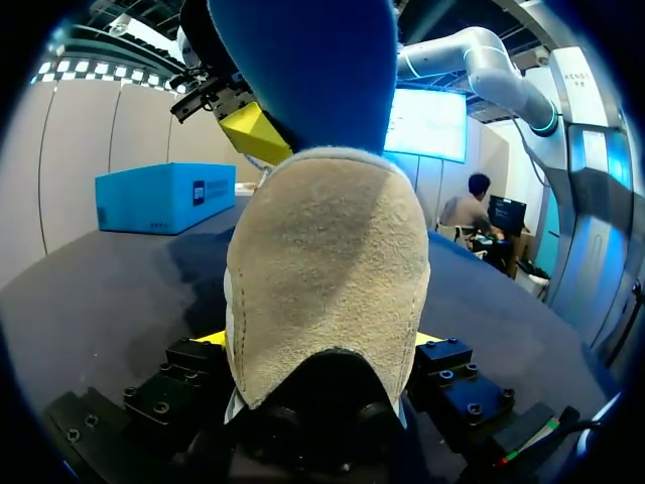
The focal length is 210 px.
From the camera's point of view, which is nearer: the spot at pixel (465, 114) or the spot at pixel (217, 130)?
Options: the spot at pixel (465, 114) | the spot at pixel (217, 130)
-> the spot at pixel (465, 114)
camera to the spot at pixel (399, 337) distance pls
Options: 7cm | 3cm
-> 7cm
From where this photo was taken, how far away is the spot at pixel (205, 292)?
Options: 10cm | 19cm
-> 19cm
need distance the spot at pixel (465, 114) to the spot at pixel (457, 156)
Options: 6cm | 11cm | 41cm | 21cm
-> 41cm
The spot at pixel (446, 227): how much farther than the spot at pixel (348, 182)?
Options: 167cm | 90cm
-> 167cm
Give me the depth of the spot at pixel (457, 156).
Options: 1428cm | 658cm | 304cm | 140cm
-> 140cm
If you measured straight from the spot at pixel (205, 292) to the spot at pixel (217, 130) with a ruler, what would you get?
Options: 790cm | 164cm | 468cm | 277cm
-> 277cm
